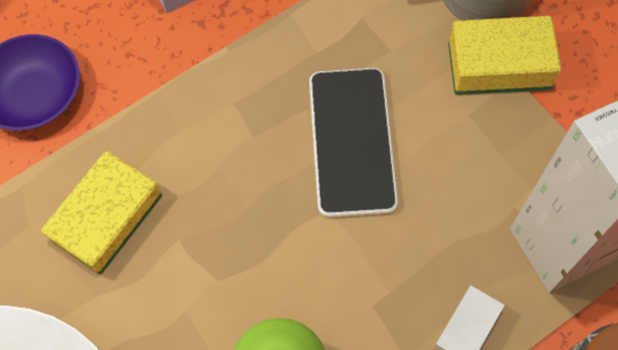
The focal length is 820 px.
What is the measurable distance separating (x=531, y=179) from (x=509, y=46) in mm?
117

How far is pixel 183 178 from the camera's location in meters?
0.72

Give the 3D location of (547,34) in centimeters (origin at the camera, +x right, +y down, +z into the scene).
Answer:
(20.9, -12.3, 73.1)

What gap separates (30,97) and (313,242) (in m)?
0.30

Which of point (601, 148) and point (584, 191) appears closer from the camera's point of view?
point (601, 148)

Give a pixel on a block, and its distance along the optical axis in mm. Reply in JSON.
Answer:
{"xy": [468, 327], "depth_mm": 650}

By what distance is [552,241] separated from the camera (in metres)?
0.62

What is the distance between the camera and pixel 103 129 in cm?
74.5

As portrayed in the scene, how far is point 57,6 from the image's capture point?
0.80m

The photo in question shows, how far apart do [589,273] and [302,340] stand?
25.1cm

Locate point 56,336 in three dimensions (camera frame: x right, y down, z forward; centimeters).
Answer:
(-20.2, 12.9, 65.2)

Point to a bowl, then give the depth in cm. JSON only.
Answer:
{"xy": [25, 81], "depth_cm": 76.6}

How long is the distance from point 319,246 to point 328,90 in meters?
0.15

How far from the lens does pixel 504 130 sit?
73.5cm

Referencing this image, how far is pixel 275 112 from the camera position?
748mm

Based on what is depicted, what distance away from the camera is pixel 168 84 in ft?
2.50

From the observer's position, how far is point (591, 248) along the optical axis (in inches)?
22.59

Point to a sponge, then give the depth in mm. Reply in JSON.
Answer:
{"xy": [103, 212], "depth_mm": 683}
